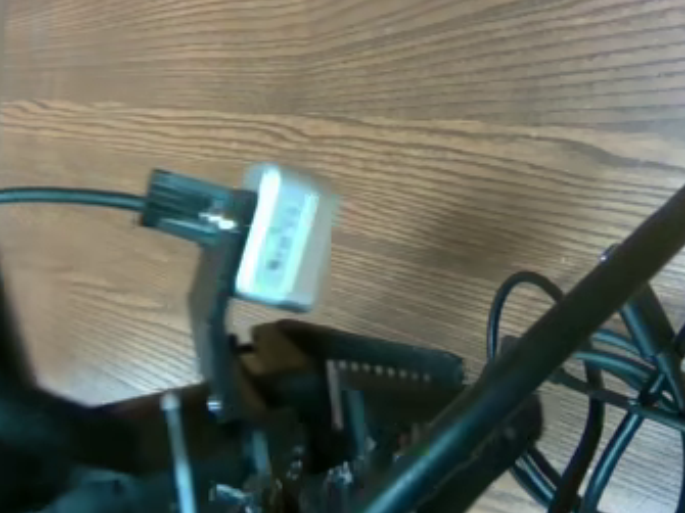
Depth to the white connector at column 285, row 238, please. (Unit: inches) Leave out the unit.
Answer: 7.7
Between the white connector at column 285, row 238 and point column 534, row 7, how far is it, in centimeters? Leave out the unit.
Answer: 22.1
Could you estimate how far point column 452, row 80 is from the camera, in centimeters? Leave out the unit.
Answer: 37.2
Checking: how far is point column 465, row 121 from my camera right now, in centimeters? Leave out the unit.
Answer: 36.7
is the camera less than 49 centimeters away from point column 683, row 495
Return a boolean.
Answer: True
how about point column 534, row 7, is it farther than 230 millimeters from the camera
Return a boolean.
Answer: True
